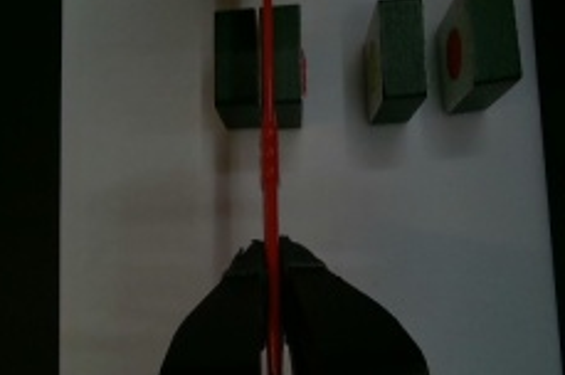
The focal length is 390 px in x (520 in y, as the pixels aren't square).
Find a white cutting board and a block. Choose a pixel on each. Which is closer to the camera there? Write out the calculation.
White cutting board: at (437, 218), depth ≈ 20.4 cm
Block: at (477, 38), depth ≈ 17.4 cm
Comparison: 17.4 < 20.4
Closer to the camera: block
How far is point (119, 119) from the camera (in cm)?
23.3
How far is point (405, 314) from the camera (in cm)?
20.4
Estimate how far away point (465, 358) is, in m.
0.199
